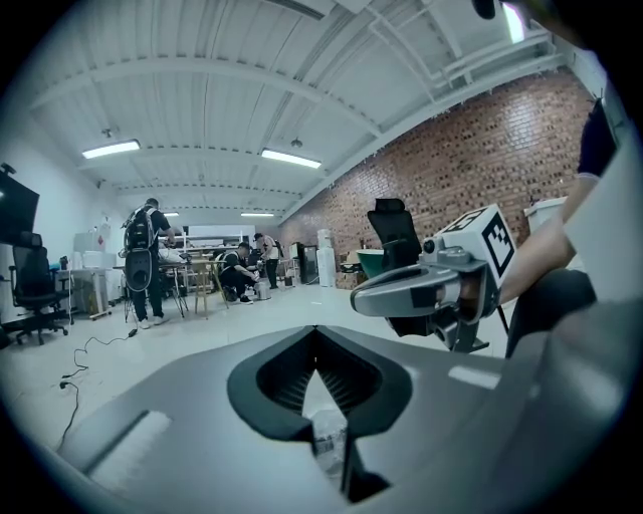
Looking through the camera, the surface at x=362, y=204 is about 2.9 meters away.
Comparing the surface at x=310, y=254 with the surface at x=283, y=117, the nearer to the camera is the surface at x=283, y=117.
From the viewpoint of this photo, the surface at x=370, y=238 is 2.7 meters away.
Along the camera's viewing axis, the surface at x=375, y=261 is 1.9 meters out.
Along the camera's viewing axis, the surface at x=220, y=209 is 4.9 meters out.
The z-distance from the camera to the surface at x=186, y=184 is 3.0 meters.
